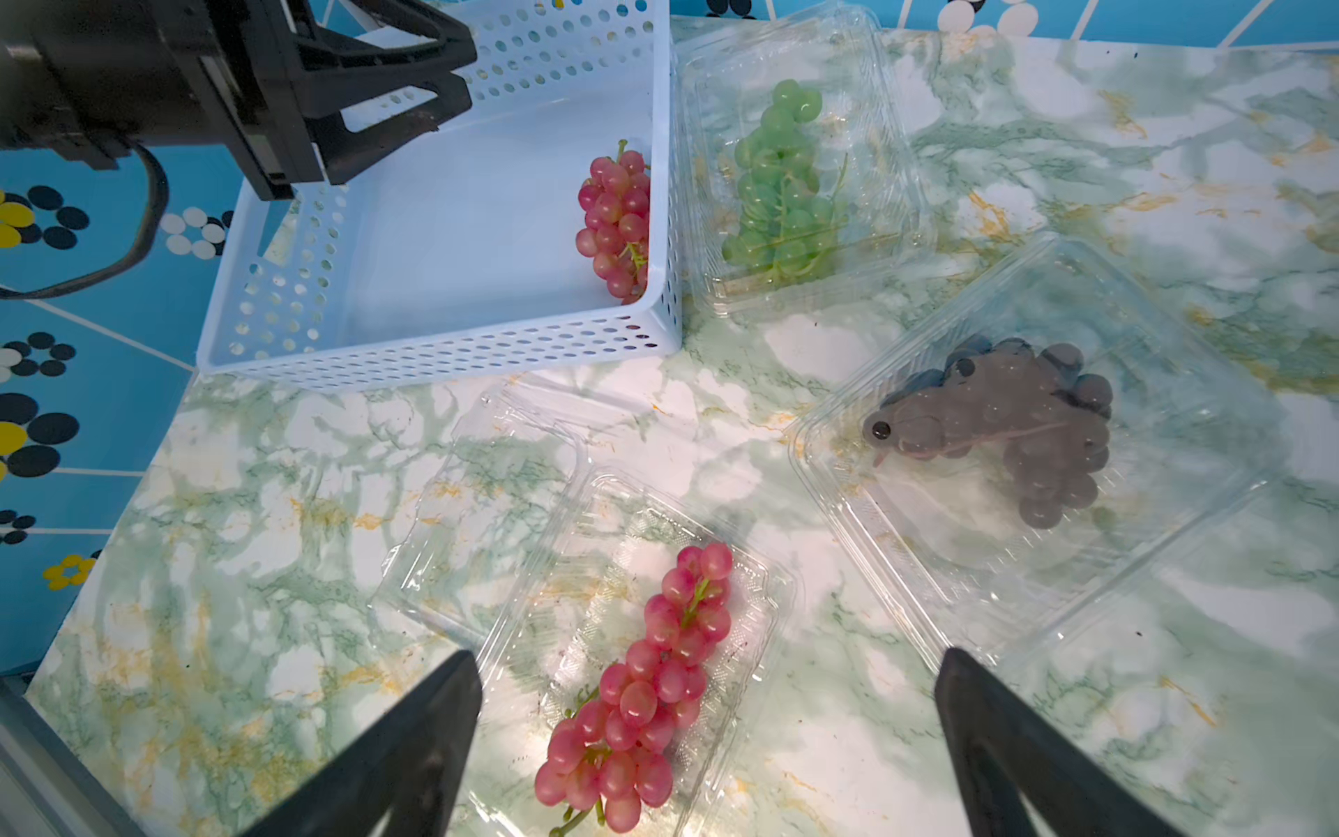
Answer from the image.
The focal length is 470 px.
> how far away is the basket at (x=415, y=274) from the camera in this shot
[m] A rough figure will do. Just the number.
0.40
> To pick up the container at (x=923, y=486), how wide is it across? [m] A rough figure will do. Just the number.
0.22
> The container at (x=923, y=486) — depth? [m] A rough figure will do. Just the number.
0.27
